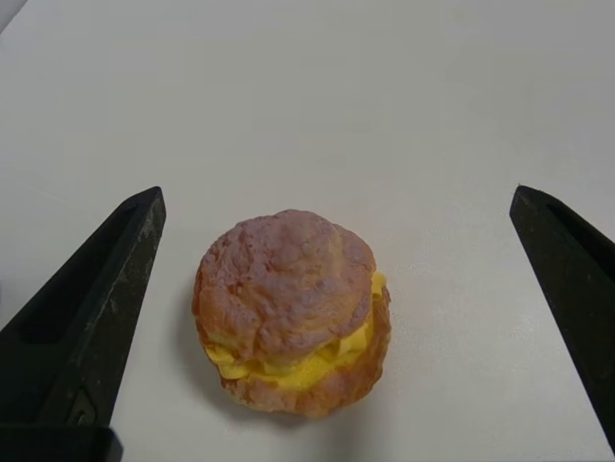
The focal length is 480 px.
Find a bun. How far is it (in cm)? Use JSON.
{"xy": [290, 311], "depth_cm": 15.2}
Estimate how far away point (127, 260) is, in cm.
9.6
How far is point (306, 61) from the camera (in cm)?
26.9
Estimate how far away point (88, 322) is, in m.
0.08
